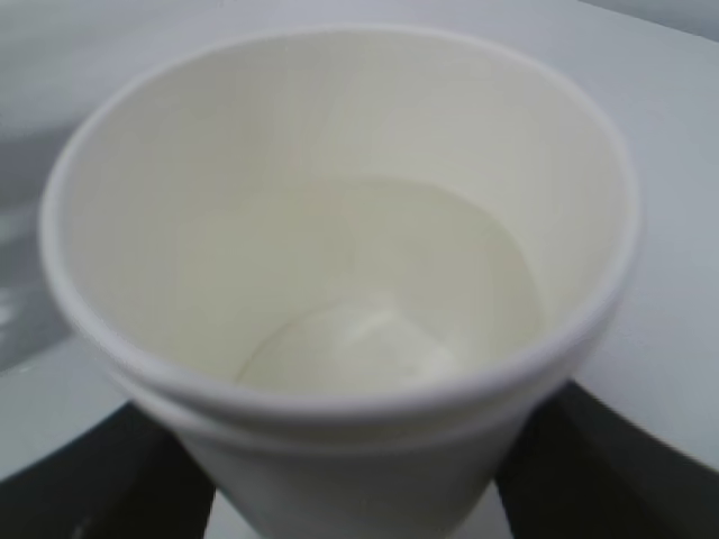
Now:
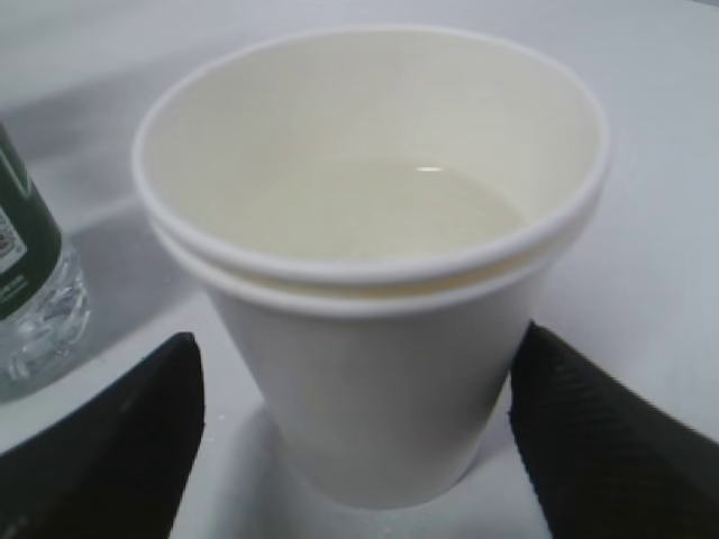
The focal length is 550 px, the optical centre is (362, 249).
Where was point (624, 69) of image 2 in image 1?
[638, 128]
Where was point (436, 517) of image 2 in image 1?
out of view
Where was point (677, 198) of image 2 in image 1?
[682, 294]
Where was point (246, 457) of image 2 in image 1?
out of view
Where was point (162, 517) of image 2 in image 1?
on the gripper
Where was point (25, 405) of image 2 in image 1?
out of view
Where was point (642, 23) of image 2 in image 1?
[663, 72]
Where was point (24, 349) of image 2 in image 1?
out of view
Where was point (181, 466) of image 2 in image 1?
on the gripper
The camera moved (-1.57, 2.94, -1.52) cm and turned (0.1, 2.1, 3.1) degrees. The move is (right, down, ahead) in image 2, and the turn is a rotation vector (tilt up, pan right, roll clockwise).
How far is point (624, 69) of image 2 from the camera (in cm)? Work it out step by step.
In image 1: (638, 128)
Lens distortion: small
Without the rotation = (638, 128) rotated by (-0.1, -2.1, -3.1) degrees = (606, 117)
Disparity in y = 117 - 69 = 48 px
Pixels from centre = 117 - 249 = -132 px
Depth = (focal length * move down - pixels from centre * move ahead) / disparity = (550 * 2.94 - (-132) * (-1.52)) / 48 = (1617 - 200.64) / 48 = 1416.36 / 48 = 29.5 cm
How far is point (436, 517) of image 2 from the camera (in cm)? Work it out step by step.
In image 1: out of view, so can't triangulate
Depth by eye ~ 12.9 cm
